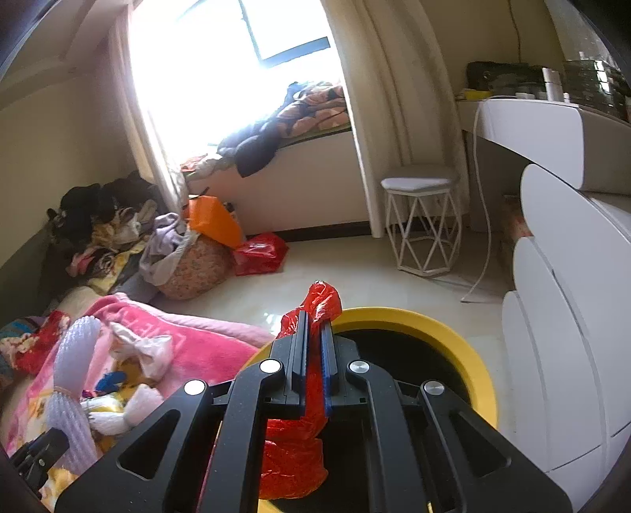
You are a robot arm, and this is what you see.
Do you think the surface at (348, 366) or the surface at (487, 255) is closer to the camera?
The surface at (348, 366)

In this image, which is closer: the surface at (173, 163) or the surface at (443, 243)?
The surface at (443, 243)

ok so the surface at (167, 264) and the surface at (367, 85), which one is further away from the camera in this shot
The surface at (167, 264)

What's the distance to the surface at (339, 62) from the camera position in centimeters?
About 76.2 cm

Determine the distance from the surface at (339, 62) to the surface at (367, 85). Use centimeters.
About 16.4 cm

